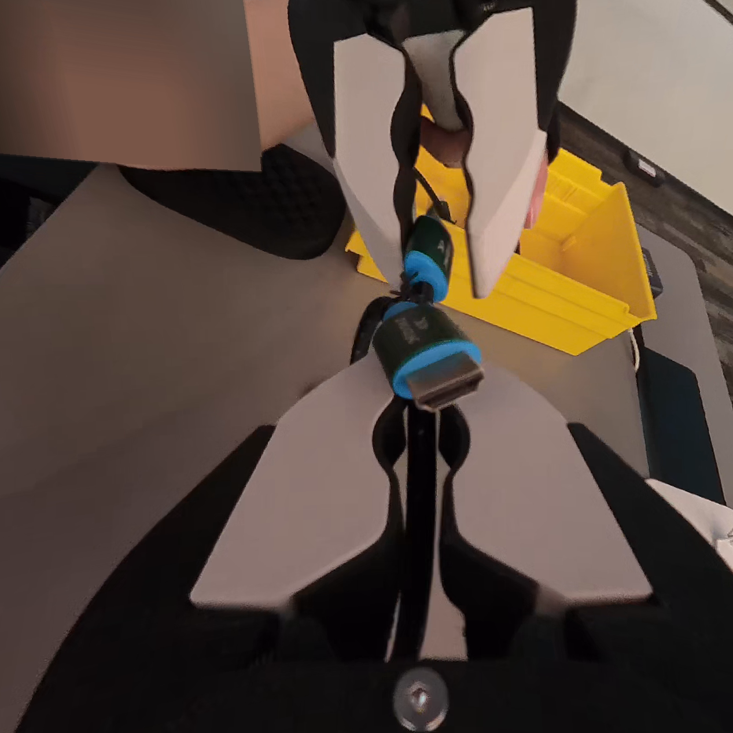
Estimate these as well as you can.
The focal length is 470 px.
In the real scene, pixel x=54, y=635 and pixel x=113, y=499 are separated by 0.070 metres, point to point.
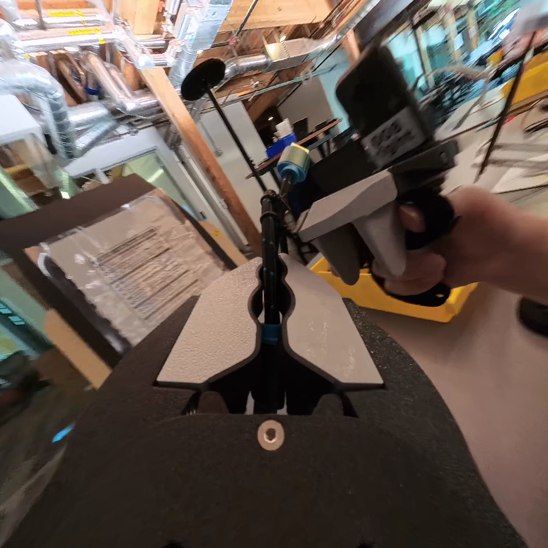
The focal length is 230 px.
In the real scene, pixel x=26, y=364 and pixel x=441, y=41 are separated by 9.994 metres, point to point.
